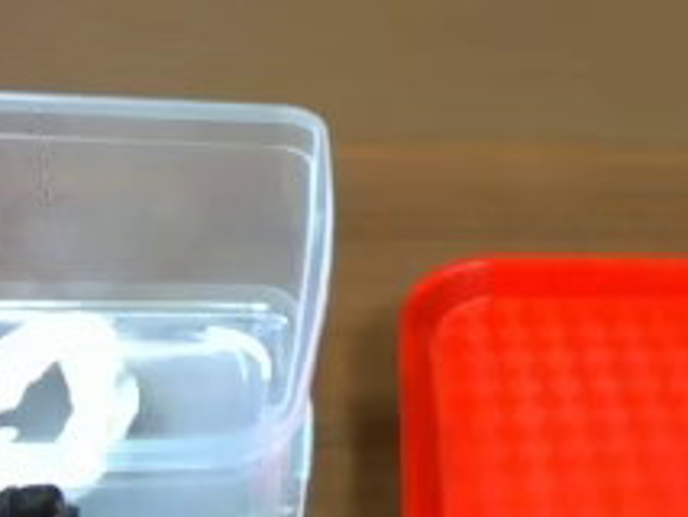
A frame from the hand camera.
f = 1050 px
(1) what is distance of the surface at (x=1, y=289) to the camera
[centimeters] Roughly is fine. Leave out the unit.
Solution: 48
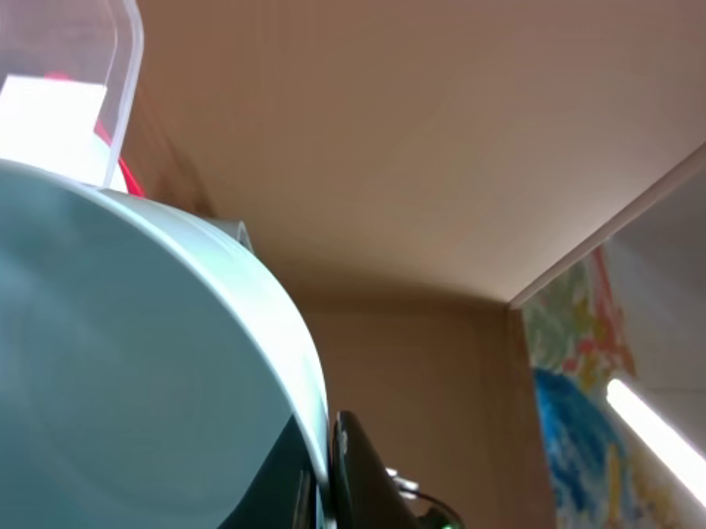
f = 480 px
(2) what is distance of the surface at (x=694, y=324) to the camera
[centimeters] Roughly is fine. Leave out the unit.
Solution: 212
